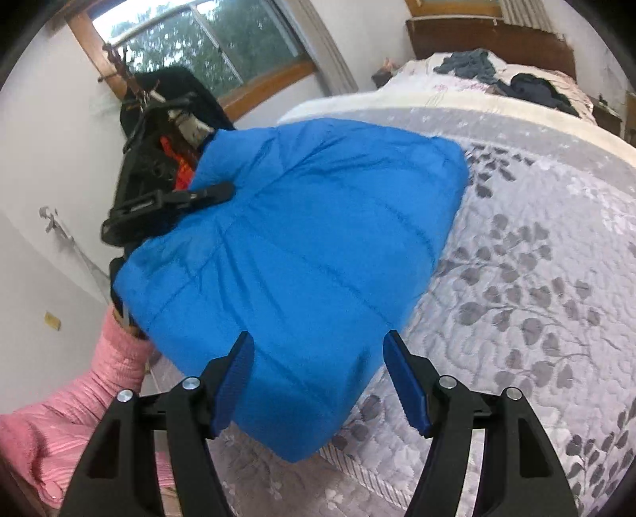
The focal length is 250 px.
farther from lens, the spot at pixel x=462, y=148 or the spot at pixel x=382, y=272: the spot at pixel x=462, y=148
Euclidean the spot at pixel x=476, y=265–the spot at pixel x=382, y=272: 12.9 cm
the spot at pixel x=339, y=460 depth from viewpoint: 17.2 cm
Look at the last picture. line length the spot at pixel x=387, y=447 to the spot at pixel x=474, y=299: 15.7 cm
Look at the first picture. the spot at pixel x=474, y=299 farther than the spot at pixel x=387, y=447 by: 3.7 cm
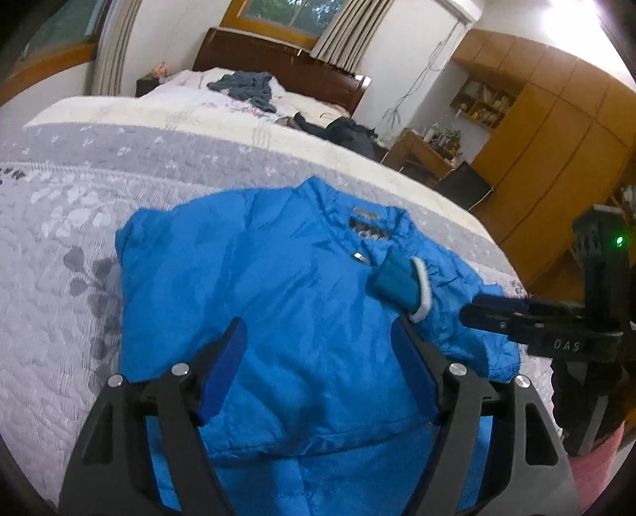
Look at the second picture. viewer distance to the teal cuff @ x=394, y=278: 21.0 cm
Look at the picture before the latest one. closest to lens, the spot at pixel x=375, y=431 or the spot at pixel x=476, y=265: the spot at pixel x=375, y=431
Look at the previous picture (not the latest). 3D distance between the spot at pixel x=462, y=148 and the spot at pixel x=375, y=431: 42.6 cm
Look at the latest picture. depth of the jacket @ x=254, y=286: 16.1 cm
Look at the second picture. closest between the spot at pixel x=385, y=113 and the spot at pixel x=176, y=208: the spot at pixel x=176, y=208
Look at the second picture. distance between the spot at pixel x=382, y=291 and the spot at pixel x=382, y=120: 293.9 cm
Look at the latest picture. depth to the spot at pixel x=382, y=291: 20.5 cm
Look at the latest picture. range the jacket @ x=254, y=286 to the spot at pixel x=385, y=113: 299.7 cm
